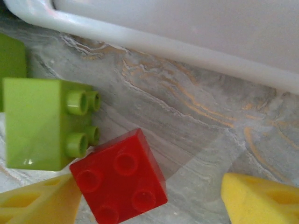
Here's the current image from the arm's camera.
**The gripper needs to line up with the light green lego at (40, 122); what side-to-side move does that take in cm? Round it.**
4 left

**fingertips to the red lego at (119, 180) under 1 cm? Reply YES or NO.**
NO.

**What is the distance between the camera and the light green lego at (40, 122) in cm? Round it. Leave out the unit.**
6

